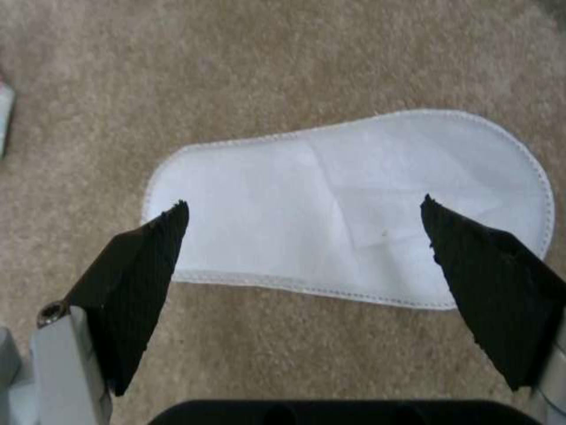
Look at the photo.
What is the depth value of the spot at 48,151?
10.3 in

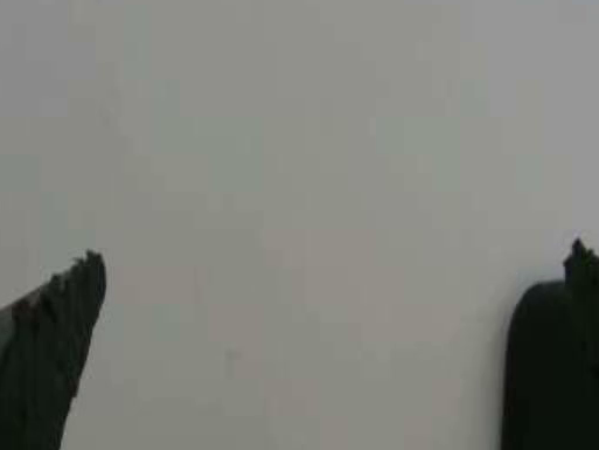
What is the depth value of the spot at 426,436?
39.8 in

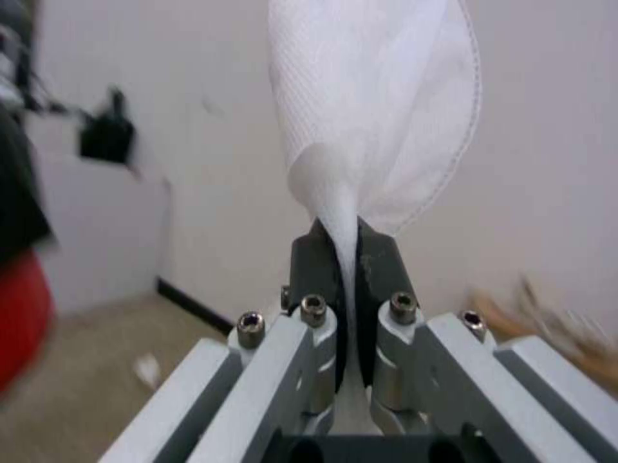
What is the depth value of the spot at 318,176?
4.6 in

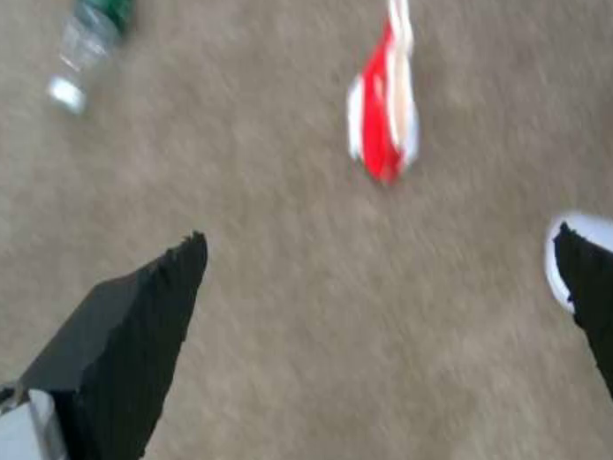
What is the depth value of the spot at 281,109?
21.2 in

